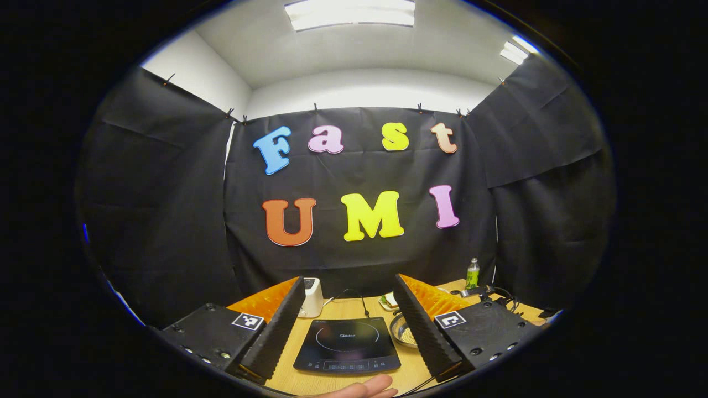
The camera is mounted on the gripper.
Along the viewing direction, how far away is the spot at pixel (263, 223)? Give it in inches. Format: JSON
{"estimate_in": 35.6}
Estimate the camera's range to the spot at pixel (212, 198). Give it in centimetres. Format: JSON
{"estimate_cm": 76.3}
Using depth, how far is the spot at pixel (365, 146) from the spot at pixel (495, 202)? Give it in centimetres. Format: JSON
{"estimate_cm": 100.8}
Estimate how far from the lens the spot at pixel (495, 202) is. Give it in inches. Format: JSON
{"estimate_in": 36.5}
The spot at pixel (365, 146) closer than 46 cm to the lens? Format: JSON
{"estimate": false}
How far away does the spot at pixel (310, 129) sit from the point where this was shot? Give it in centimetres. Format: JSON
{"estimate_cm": 106.4}
